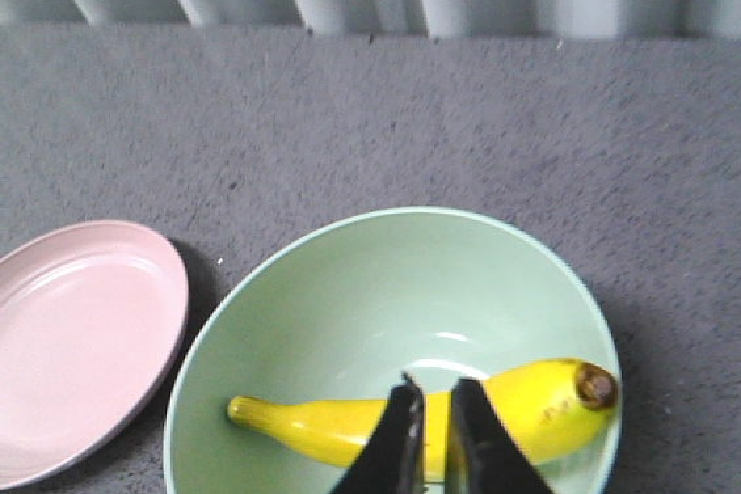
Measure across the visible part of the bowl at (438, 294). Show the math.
Real span ≈ 19.4 cm
Edges: (164, 462), (555, 256)
Span in the image = √((555 - 164)² + (462 - 256)²) = 442 px
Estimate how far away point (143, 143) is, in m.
0.568
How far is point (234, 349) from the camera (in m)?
0.322
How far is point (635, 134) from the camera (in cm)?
46.2
